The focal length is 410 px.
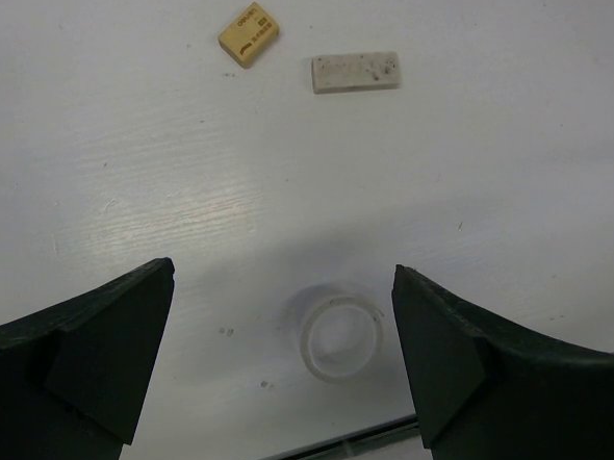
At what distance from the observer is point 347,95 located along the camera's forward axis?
0.857 feet

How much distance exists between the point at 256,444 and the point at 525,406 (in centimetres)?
22.6

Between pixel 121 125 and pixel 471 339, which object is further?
pixel 121 125

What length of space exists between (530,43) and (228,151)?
0.704 feet

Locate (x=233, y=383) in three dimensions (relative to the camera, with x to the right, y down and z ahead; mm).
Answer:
(-45, 94, 250)

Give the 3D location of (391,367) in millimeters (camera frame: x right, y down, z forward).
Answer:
(54, 88, 261)

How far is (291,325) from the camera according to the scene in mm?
255

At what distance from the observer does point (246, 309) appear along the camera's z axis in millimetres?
252

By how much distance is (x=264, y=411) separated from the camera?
252 millimetres

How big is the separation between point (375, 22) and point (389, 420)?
0.256 m

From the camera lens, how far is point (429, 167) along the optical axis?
26.6 cm

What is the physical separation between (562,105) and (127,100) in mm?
284

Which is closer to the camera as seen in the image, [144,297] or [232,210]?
[144,297]

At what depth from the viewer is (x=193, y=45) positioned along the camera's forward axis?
0.822 ft

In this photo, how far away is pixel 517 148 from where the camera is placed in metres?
0.273

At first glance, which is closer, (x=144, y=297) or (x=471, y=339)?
(x=471, y=339)

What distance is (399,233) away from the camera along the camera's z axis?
0.864 ft

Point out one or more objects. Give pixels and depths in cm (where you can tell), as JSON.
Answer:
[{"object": "tan block", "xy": [248, 33], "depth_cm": 24.3}, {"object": "white block", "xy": [355, 72], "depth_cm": 25.3}, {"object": "dark strip", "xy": [328, 452], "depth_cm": 25.6}, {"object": "clear ring", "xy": [341, 332]}]
